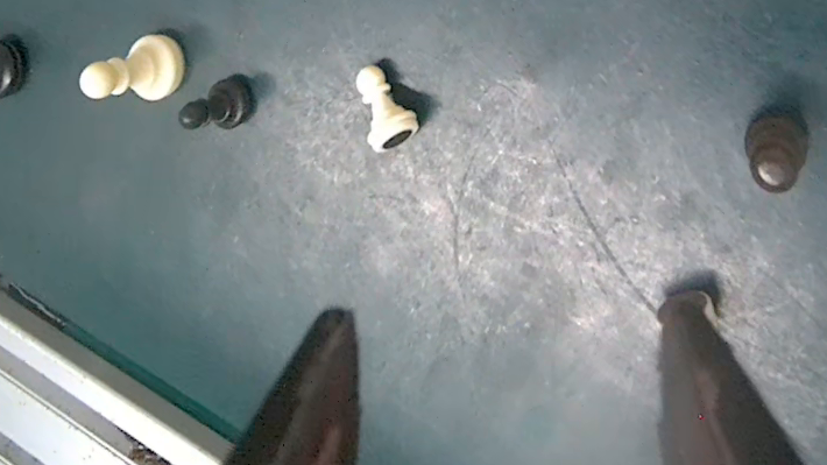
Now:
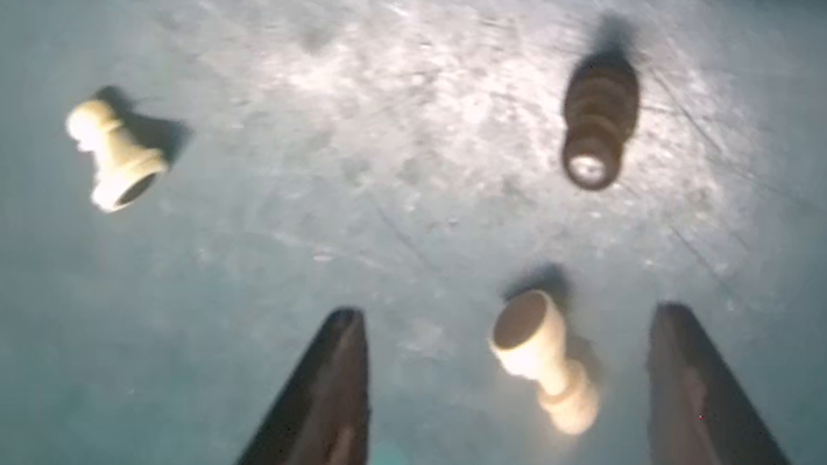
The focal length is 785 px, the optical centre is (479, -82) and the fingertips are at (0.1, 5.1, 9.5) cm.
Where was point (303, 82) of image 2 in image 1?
[538, 83]
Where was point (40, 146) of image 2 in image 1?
[325, 94]
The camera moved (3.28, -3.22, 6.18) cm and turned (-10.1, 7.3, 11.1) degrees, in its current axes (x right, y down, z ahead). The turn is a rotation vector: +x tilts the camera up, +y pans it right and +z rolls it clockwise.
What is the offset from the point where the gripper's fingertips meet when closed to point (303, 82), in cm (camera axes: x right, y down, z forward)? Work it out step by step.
Match in image 1: (538, 83)
Lens distortion: small
Corrected for the turn = (538, 83) rotated by (10.1, -7.3, -11.1) degrees = (455, -62)
Parallax in x = 455 - 303 = 152 px
Pixels from centre = 455 - 479 = -24 px
Depth = (focal length * move right - pixels from centre * move ahead) / parallax = (785 * 3.28 - (-24) * 6.18) / 152 = (2574.8 - (-148.32)) / 152 = 2723.12 / 152 = 17.9 cm
Right of the camera ≈ -4.0 cm
Down from the camera ≈ 3.5 cm
From the fingertips = (right, down, depth) - fingertips = (-4.0, 3.5, 17.9) - (0.1, 5.1, 9.5) = (-4.1, -1.6, 8.4) cm
Between the fingers? no
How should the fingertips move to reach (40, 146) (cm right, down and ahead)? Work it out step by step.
Match in image 1: (325, 94)
Lens distortion: small
Corrected for the turn = (325, 94) rotated by (10.1, -7.3, -11.1) degrees = (248, -7)
Parallax in x = 248 - 40 = 208 px
Pixels from centre = 248 - 479 = -231 px
Depth = (focal length * move right - pixels from centre * move ahead) / parallax = (785 * 3.28 - (-231) * 6.18) / 208 = (2574.8 - (-1427.58)) / 208 = 4002.38 / 208 = 19.2 cm
Right of the camera ≈ -10.8 cm
Down from the camera ≈ 5.2 cm
From the fingertips = (right, down, depth) - fingertips = (-10.8, 5.2, 19.2) - (0.1, 5.1, 9.5) = (-10.9, 0.1, 9.7) cm
Between the fingers? no
